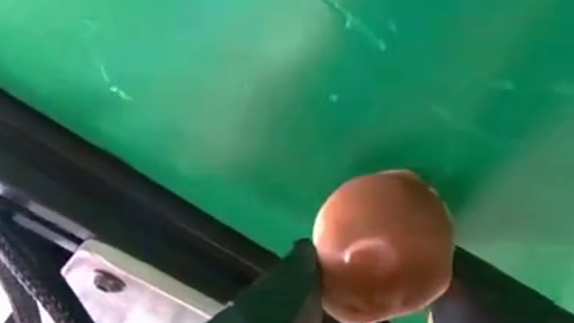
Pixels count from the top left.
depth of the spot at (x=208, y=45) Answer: Along the camera's viewing axis, the spot at (x=208, y=45) is 0.094 meters out.
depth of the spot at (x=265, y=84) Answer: Along the camera's viewing axis, the spot at (x=265, y=84) is 0.096 meters out.
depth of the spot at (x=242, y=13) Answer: Along the camera's viewing axis, the spot at (x=242, y=13) is 0.086 meters out.
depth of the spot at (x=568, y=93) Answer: Along the camera's viewing axis, the spot at (x=568, y=93) is 0.076 meters out.
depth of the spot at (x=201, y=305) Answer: Along the camera's viewing axis, the spot at (x=201, y=305) is 0.133 meters out.
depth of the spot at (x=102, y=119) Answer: Along the camera's viewing axis, the spot at (x=102, y=119) is 0.121 meters out.
